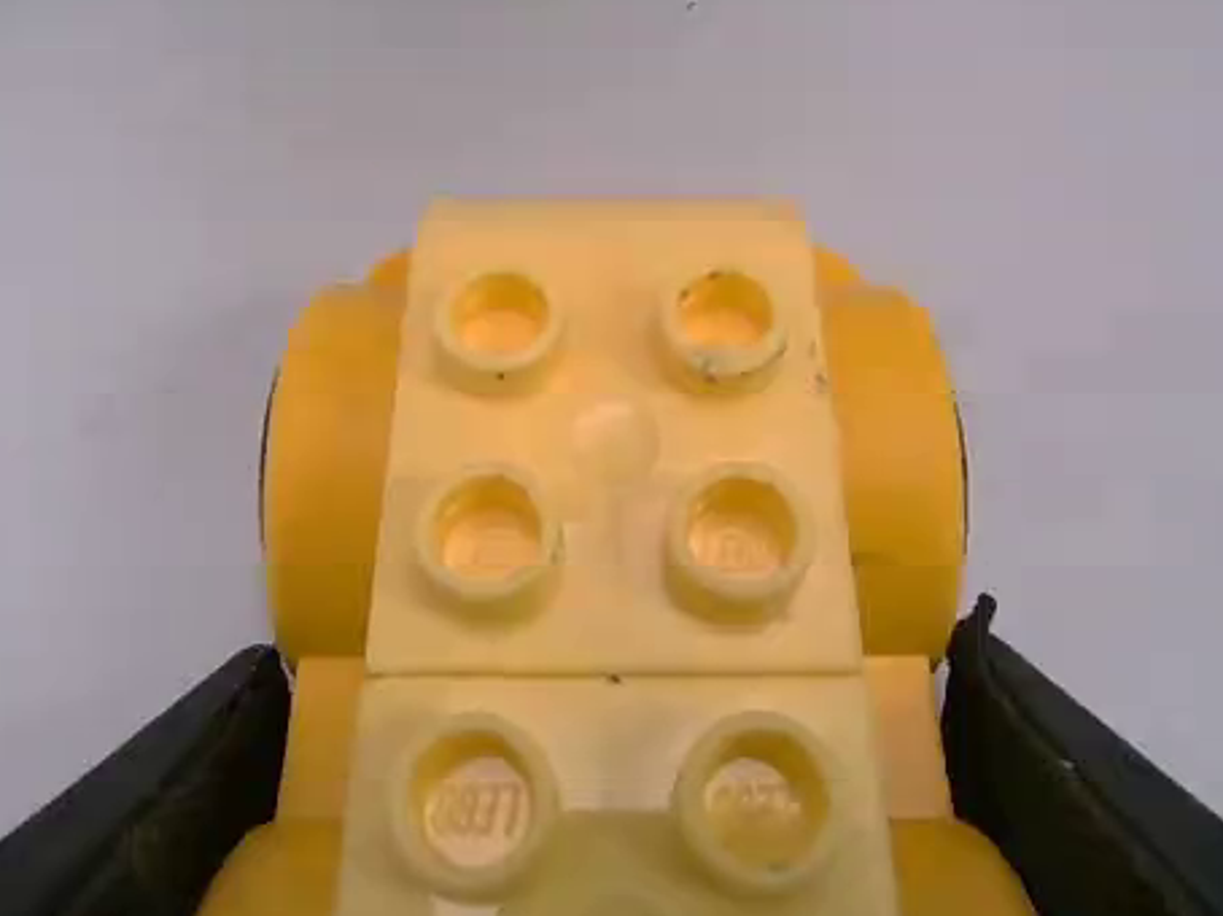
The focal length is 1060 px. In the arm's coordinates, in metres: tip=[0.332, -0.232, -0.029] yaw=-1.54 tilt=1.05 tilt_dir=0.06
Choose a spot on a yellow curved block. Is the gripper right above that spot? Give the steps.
Yellow curved block: at (903, 488)
Going straight down, the gripper lands at: (618, 699)
Error right in the picture ≈ 0.023 m
Error up in the picture ≈ 0.011 m
Picture right, in the arm's axes = (cos(yaw), sin(yaw)) = (cos(-1.54), sin(-1.54)) = (0.031, -1.000)
Picture up, in the arm's axes = (-sin(yaw), cos(yaw)) = (1.000, 0.031)
Move = error right × picture right + error up × picture up = 0.023 × (0.031, -1.000) + 0.011 × (1.000, 0.031) = (0.012, -0.023) m
New position = tip + move = (0.332, -0.232) + (0.012, -0.023) = (0.344, -0.255) m
Distance to move = √(0.012² + (-0.023)²) = 0.026 m
Lined up (within 0.02 m)? 0.026 ≥ 0.02, so no
